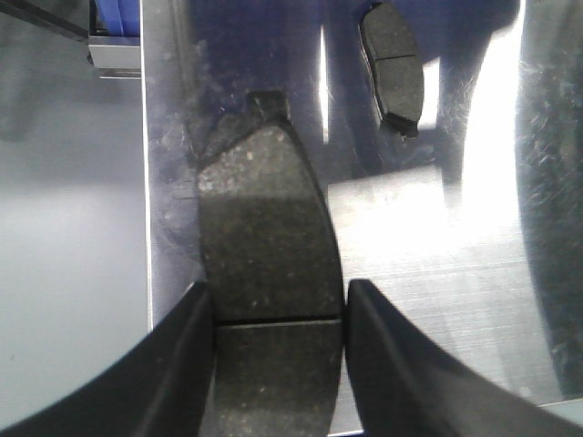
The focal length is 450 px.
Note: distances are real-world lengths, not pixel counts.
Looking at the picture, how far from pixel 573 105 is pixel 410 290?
190mm

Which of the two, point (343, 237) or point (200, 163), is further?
point (343, 237)

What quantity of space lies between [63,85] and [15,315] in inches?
23.52

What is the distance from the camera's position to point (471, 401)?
6.7 cm

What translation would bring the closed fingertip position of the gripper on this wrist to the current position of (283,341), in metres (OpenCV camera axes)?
(0.001, 0.008, -0.002)

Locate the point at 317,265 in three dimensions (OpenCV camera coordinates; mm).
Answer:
(10, 18, 115)

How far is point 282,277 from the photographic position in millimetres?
116

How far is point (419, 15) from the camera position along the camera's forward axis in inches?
13.91

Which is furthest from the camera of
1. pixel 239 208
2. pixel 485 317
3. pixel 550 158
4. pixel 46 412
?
pixel 550 158

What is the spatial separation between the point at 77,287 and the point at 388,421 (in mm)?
1096

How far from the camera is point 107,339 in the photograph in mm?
1014

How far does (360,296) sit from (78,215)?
112.0 centimetres

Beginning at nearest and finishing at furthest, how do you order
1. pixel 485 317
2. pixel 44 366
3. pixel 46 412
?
1. pixel 46 412
2. pixel 485 317
3. pixel 44 366

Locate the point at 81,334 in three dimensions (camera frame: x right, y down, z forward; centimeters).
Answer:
(-44.6, 30.8, 101.3)

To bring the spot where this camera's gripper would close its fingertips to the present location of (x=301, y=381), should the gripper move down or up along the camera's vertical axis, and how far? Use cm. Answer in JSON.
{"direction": "down", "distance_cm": 1.9}

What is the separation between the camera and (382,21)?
0.34m

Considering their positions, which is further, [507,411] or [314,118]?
[314,118]

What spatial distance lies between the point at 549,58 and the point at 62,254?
1.05 m

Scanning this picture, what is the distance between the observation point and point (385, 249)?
0.30 m

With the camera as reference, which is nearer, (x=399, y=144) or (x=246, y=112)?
(x=246, y=112)

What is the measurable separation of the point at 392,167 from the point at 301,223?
0.703ft

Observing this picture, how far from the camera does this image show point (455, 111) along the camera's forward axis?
32.8 centimetres

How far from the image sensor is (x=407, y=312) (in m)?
0.28

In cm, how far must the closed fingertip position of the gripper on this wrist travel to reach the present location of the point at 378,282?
18.2

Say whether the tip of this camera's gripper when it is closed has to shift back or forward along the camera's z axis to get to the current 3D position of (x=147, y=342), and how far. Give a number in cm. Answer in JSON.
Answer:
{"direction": "back", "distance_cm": 3.5}

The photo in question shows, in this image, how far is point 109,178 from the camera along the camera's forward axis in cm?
113.3

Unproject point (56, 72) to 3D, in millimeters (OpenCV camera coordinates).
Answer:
(-604, -337, 1219)
